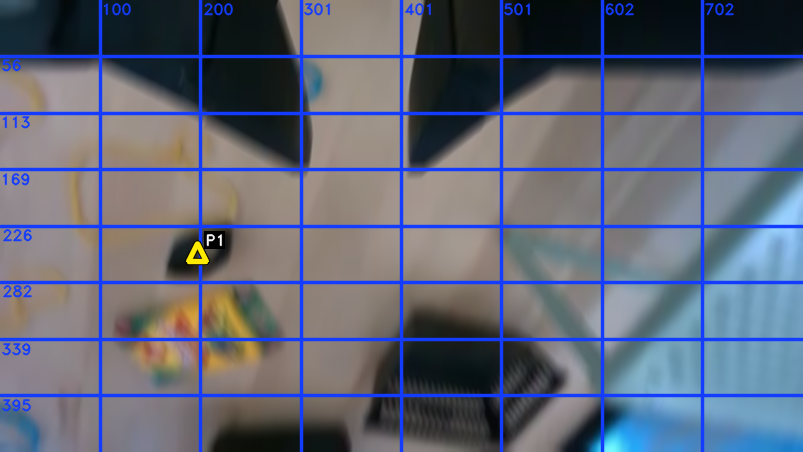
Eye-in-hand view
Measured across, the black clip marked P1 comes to 2 inches.
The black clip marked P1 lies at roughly 12 inches from the camera.
